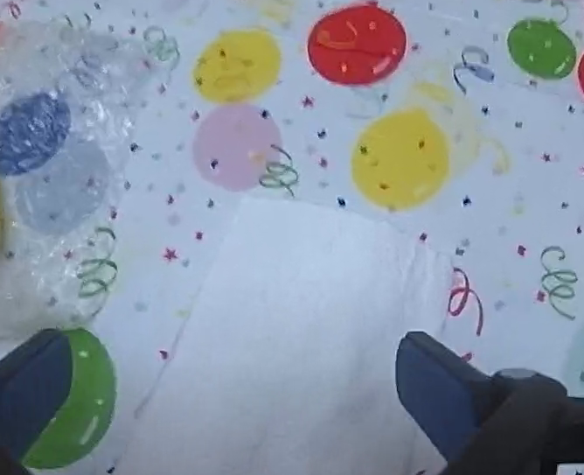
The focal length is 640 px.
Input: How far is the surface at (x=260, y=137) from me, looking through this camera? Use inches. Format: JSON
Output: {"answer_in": 10.3}
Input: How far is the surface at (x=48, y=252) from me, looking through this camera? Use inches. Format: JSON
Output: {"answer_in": 9.2}
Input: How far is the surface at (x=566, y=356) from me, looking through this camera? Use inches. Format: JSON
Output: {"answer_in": 8.6}
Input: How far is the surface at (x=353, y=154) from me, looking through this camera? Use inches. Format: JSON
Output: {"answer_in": 10.2}
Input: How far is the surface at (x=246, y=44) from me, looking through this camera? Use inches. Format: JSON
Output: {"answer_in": 11.2}
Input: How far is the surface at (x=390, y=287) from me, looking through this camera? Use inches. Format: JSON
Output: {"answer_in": 9.1}
